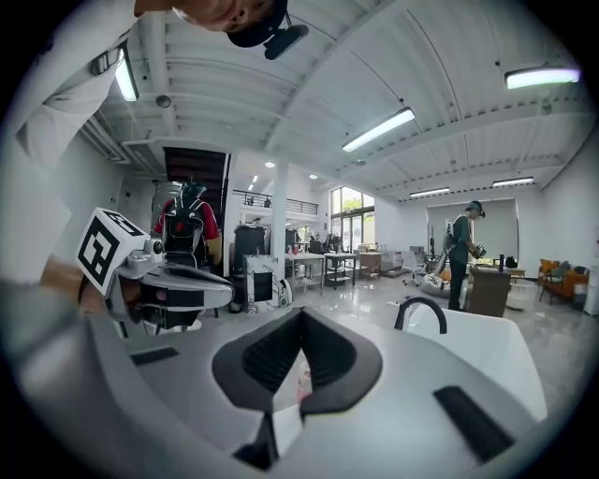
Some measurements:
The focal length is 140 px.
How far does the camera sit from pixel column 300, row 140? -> 248.0 cm
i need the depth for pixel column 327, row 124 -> 201.1 cm
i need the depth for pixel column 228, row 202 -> 252.7 cm
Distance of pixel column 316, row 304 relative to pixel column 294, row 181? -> 499.4 cm
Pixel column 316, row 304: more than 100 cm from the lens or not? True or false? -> True
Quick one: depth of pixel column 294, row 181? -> 576.6 cm
